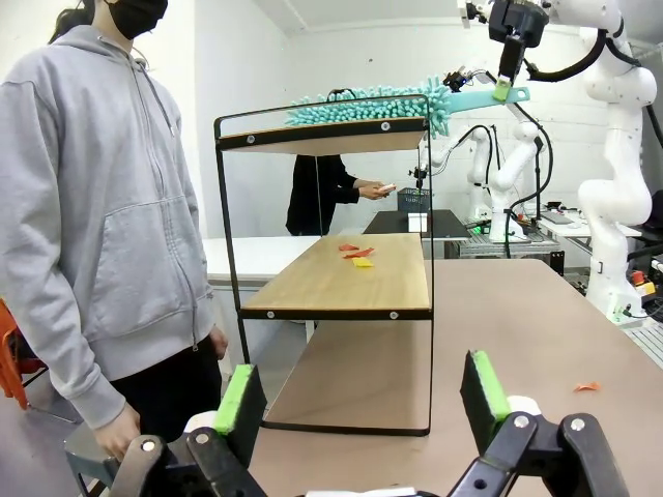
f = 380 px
The z-distance from the camera to the spot at pixel 52,405 is 1624 millimeters.
The z-distance from the camera to the spot at pixel 566,392 is 413 millimeters.
The range from the camera to the spot at pixel 379,455 is 362 millimeters.
